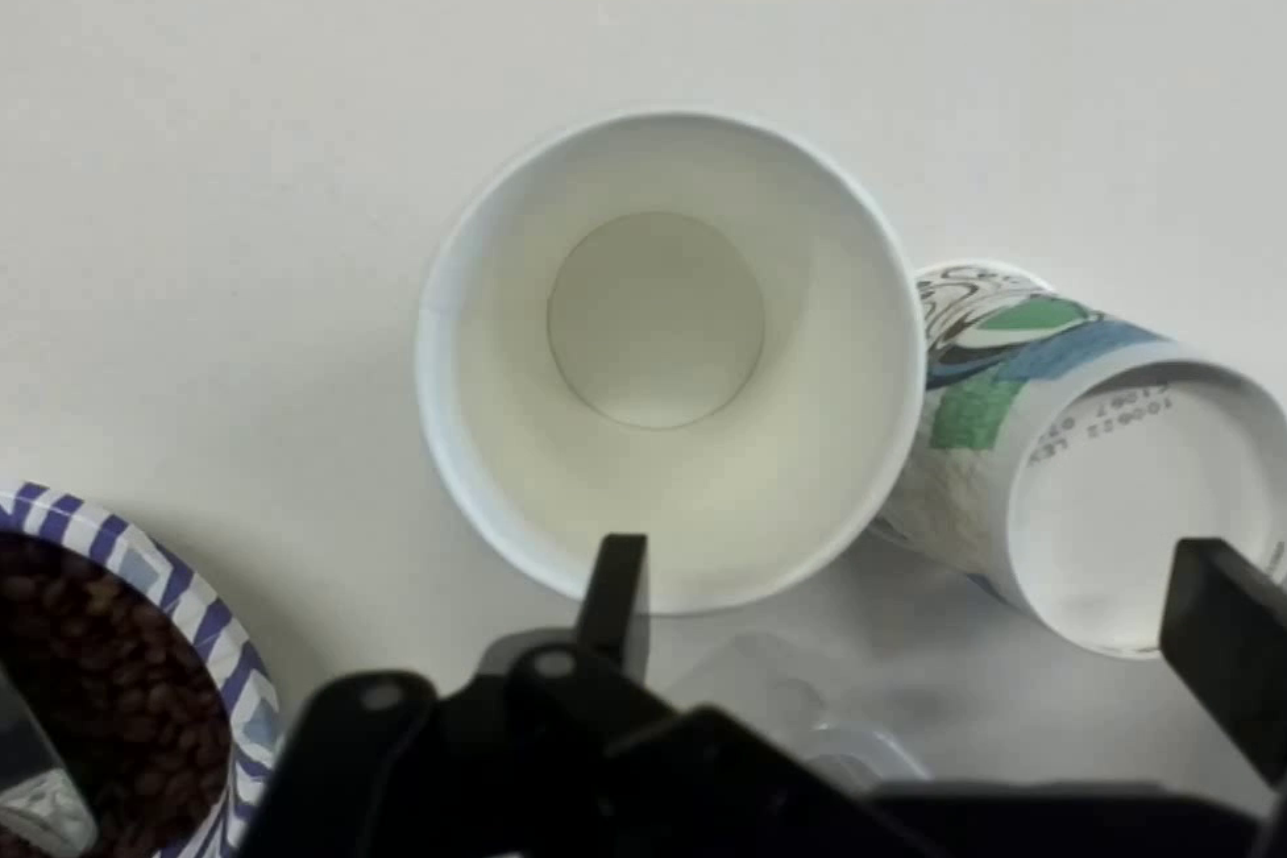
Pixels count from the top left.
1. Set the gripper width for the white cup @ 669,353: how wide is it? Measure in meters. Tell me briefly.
The white cup @ 669,353: about 0.088 m.
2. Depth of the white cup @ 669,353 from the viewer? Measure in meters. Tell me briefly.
About 0.276 m from the camera.
